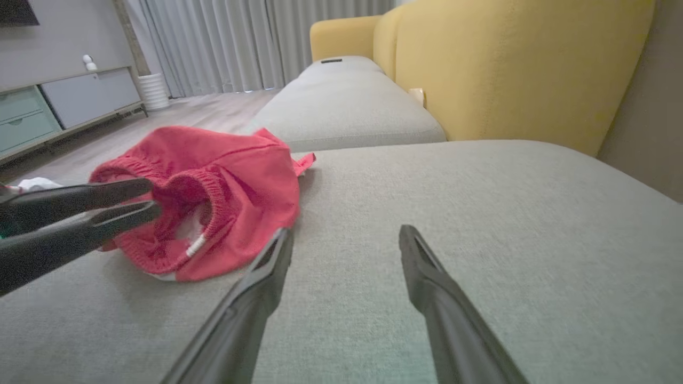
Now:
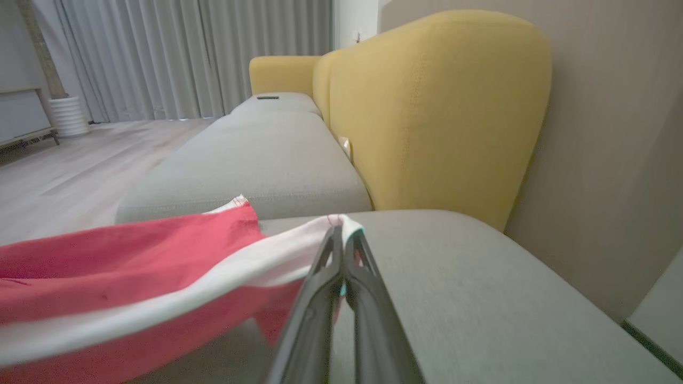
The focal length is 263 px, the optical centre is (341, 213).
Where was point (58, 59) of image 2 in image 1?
[140, 39]
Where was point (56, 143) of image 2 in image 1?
[146, 115]
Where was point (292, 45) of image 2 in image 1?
[350, 11]
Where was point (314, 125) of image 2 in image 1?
[383, 80]
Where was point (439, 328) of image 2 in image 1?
[542, 201]
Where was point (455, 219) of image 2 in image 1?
[545, 144]
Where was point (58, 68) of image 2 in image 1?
[141, 48]
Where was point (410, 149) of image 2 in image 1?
[497, 82]
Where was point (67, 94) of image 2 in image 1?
[150, 71]
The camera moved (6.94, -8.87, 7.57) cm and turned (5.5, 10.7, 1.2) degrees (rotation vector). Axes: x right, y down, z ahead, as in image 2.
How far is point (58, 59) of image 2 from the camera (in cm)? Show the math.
Same point in image 1: (140, 39)
Lens distortion: too large to triangulate
Estimated depth ≈ 257.6 cm
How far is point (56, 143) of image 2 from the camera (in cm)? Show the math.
Same point in image 1: (146, 115)
Lens distortion: too large to triangulate
Estimated depth ≈ 229.3 cm
